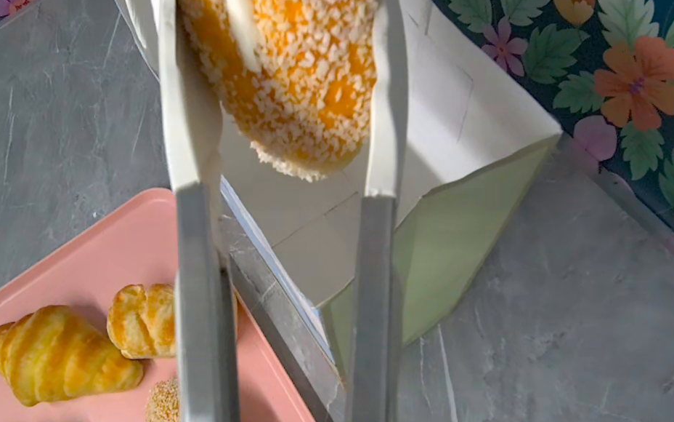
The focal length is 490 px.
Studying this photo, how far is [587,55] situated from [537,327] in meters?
0.224

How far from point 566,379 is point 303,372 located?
21.4 centimetres

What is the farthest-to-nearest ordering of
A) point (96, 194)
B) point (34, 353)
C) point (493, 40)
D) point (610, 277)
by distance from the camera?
point (493, 40)
point (96, 194)
point (610, 277)
point (34, 353)

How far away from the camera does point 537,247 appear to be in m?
0.458

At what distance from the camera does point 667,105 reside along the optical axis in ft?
1.395

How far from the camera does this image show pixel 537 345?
0.424m

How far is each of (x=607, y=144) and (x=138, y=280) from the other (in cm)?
45.7

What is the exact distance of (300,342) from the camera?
16.86 inches

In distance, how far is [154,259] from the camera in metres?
0.461

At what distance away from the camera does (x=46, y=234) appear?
481 mm

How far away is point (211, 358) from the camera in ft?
0.243

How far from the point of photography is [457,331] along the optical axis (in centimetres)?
42.9

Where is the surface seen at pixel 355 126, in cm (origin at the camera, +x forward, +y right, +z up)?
(11.7, 0.4, 1.8)

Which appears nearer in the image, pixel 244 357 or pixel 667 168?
pixel 244 357

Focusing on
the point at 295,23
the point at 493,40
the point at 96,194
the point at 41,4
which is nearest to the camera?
the point at 295,23

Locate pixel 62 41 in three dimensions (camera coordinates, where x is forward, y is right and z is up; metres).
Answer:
(0.584, -0.337, 0.194)

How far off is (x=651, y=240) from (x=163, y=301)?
42.4cm

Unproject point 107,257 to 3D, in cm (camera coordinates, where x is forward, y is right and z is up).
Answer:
(46.4, -22.9, -4.4)

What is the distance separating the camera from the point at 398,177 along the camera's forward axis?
0.313 ft

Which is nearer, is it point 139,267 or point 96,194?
point 139,267

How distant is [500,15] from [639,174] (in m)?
0.190

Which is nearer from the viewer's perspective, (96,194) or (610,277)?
(610,277)

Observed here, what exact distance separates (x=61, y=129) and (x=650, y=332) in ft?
1.984
